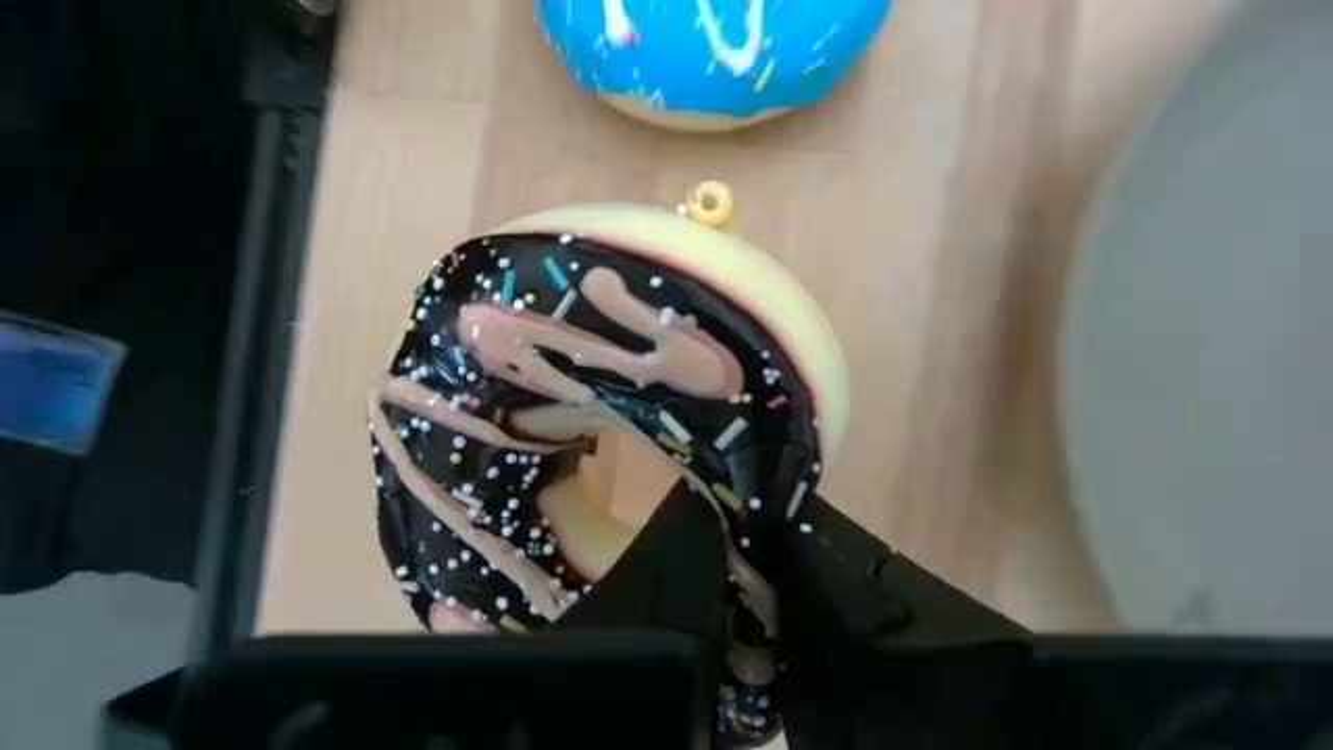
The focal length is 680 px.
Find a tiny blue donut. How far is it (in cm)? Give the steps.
Location: (696, 63)
Opposite edges: (567, 65), (852, 65)
Size in pixels = 852 − 567 = 285 px
Physical size ≈ 6.1 cm
Depth = focal length × physical size ÷ size in pixels = 680 × 6.1 ÷ 285 = 14.6 cm
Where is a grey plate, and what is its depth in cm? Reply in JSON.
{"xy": [1196, 355], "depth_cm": 14.1}
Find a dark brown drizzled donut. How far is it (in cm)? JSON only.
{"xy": [567, 334], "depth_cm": 8.9}
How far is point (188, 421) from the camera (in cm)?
17.9
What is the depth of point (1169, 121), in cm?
13.6
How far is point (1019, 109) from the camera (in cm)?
15.3
